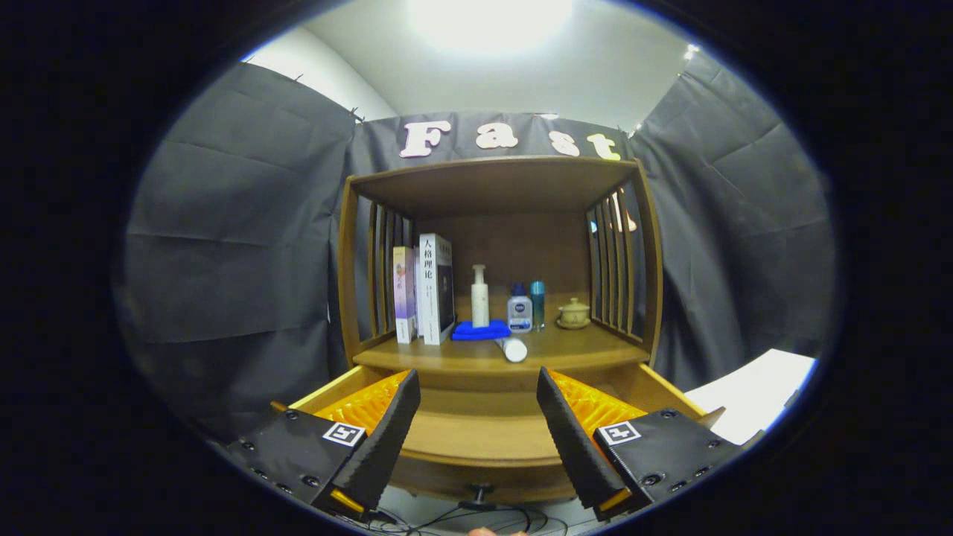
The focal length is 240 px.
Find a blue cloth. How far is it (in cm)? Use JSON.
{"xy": [470, 333], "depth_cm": 53.8}
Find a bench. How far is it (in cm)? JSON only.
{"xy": [566, 357], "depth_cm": 38.4}
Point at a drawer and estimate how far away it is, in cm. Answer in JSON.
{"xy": [476, 439], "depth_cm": 30.1}
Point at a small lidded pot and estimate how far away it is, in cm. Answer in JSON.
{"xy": [574, 313], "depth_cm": 56.7}
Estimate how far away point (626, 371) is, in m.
0.367
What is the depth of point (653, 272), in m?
0.316
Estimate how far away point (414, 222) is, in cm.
72.5
